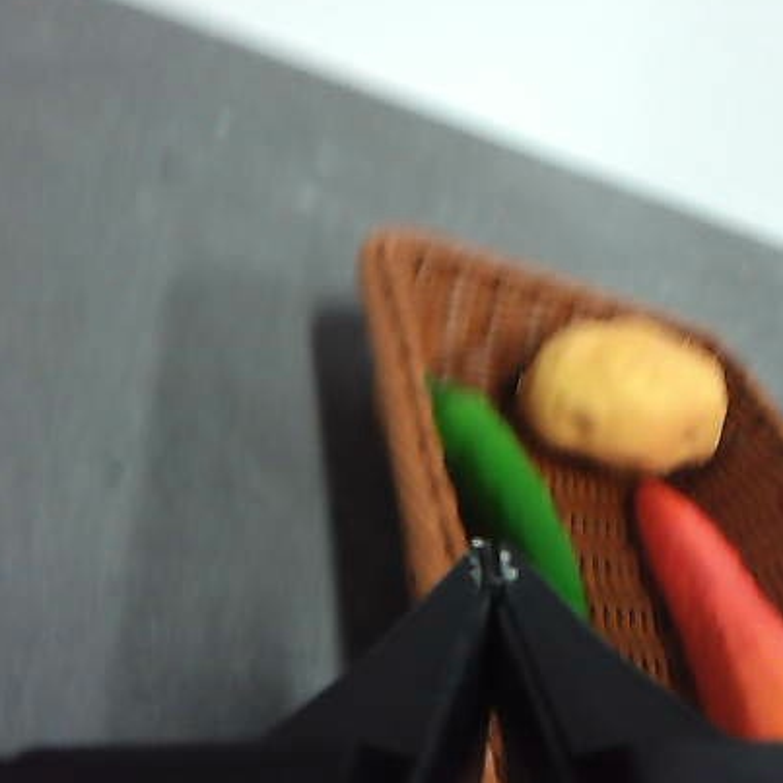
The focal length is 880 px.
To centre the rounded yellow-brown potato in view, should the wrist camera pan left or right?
right

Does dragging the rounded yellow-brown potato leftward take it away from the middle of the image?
no

